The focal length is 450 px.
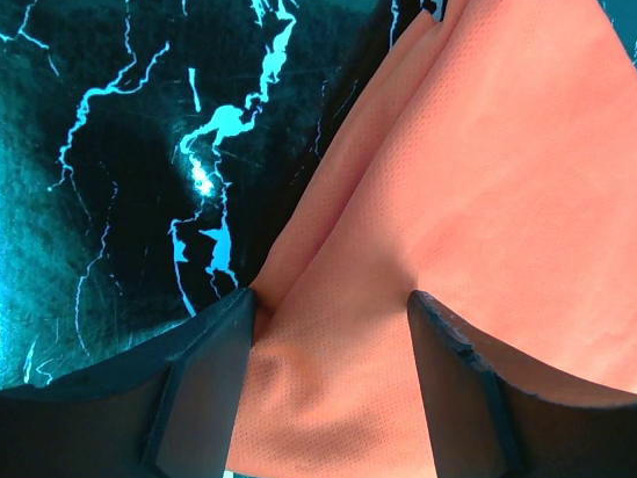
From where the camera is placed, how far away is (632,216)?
201 mm

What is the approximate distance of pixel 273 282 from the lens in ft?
0.471

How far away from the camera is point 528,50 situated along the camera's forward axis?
0.482 ft

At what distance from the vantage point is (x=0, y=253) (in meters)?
0.118

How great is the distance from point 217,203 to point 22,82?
0.056 meters

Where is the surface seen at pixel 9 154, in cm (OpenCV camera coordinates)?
(-7.5, -2.0, 11.2)

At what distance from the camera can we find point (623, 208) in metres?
0.197

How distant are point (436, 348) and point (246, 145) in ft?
0.257

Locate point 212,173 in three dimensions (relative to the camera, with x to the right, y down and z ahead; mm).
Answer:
(-31, -19, 134)

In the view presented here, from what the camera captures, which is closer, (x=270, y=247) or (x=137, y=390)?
(x=137, y=390)

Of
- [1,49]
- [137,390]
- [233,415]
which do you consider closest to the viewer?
[137,390]

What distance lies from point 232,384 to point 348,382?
4.7cm

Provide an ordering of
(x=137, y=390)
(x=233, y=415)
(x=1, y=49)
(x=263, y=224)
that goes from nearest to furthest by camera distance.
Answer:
(x=137, y=390)
(x=1, y=49)
(x=233, y=415)
(x=263, y=224)

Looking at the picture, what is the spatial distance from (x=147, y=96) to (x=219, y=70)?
0.020 meters

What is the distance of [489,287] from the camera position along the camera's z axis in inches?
7.04

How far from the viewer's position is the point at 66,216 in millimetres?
121

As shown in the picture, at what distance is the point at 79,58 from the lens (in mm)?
110

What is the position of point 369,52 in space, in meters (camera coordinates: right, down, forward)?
(0.016, -0.058, 0.141)

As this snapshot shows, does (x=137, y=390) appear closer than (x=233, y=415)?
Yes

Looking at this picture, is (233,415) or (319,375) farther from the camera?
(319,375)

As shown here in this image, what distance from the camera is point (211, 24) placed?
12.0 centimetres

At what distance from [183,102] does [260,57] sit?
0.025m

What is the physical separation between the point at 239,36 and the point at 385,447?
0.147 m
